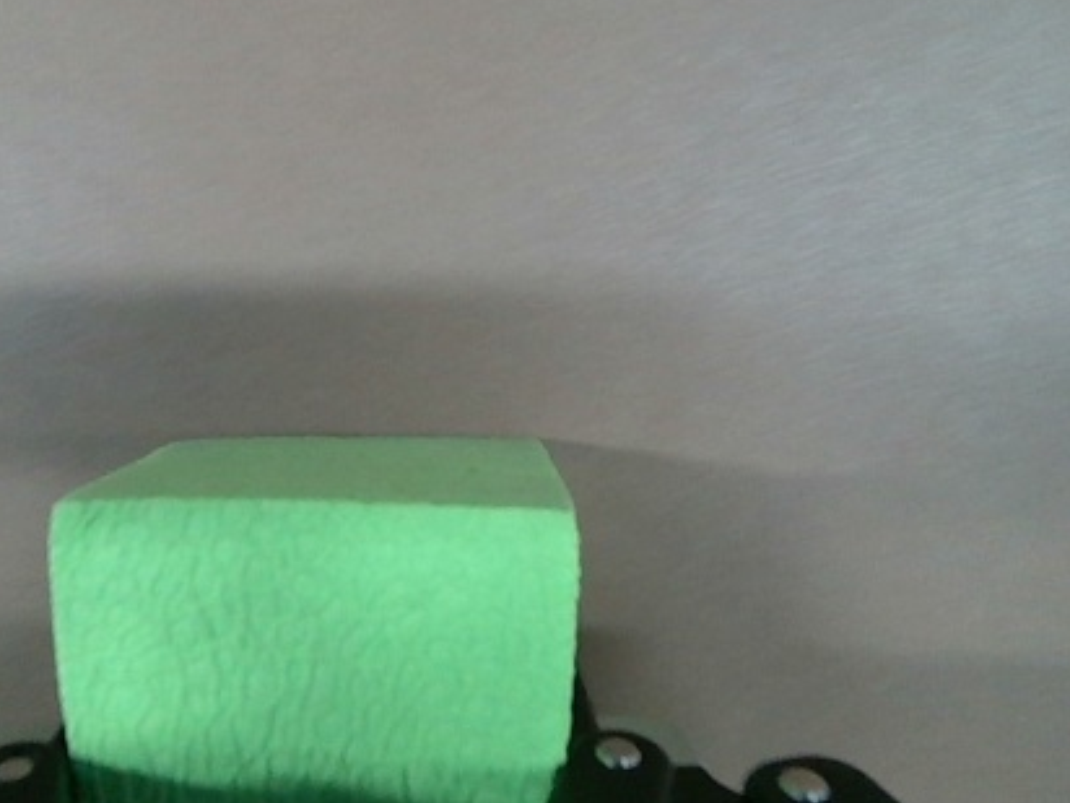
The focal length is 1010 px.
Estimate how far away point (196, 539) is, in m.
0.109
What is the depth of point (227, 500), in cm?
10.9
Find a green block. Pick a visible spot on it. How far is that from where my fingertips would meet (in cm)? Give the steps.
Where the fingertips would meet: pixel (348, 661), depth ≈ 16.4 cm
Green block: pixel (318, 630), depth ≈ 10.8 cm
Ahead = object depth − fingertip depth = 10.8 − 16.4 = -5.6 cm
Right of the fingertips ≈ 0.0 cm
Down from the fingertips ≈ -2.4 cm
Total distance = √(ahead² + right² + down²) = √((-5.6)² + 0.0² + (-2.4)²) = 6.1 cm
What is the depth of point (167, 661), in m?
0.110
